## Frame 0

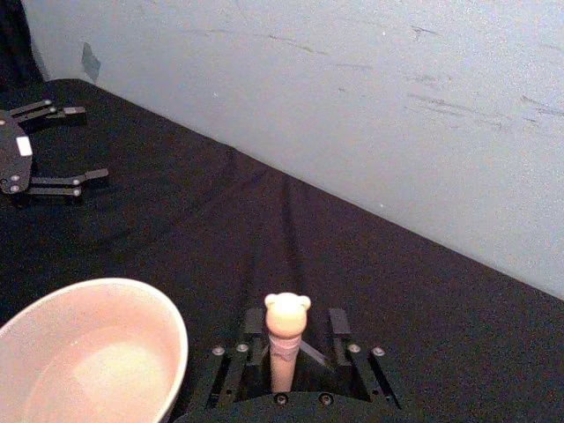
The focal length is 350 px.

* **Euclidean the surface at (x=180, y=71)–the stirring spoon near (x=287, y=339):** 19.8 inches
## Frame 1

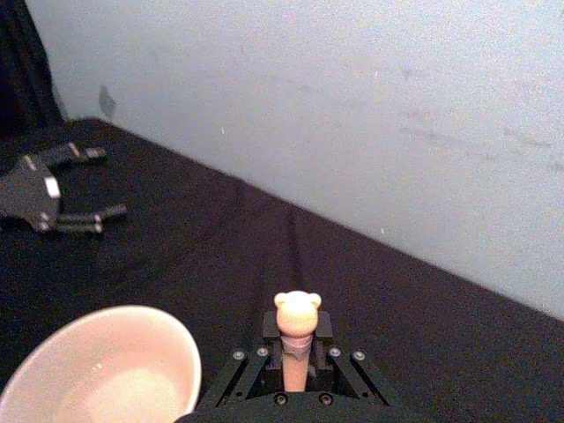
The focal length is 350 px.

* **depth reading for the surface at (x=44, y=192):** 12.3 inches
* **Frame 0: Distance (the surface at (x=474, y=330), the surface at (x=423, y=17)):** 11.7 inches
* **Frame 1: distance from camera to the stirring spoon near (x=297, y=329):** 5.5 inches
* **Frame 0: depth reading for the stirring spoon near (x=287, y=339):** 5.6 inches
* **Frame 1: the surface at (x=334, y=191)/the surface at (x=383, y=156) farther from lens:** the surface at (x=334, y=191)
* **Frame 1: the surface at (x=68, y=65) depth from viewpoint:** 29.1 inches
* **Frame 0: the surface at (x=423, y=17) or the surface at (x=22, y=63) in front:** the surface at (x=423, y=17)
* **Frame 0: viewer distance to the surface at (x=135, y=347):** 11.1 inches
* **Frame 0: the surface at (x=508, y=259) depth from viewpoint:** 15.1 inches
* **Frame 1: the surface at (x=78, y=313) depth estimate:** 14.3 inches
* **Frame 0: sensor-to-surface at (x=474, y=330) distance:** 13.1 inches
